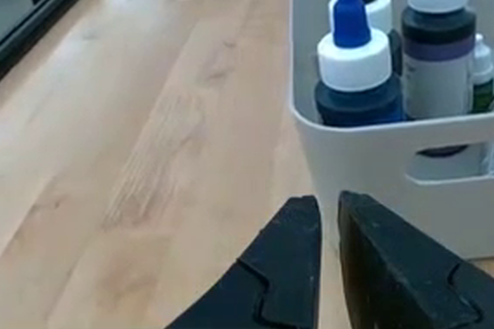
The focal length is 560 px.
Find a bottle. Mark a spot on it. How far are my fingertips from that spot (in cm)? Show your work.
Where the fingertips would meet: pixel (321, 208), depth ≈ 11.0 cm
Bottle: pixel (359, 97), depth ≈ 21.5 cm
Ahead = object depth − fingertip depth = 21.5 − 11.0 = 10.5 cm
Right of the fingertips ≈ 2.4 cm
Down from the fingertips ≈ -2.4 cm
Distance = √(ahead² + right² + down²) = √(10.5² + 2.4² + (-2.4)²) = 11.0 cm
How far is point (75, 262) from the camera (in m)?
0.283
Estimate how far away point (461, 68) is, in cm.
27.0
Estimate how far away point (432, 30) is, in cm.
25.9
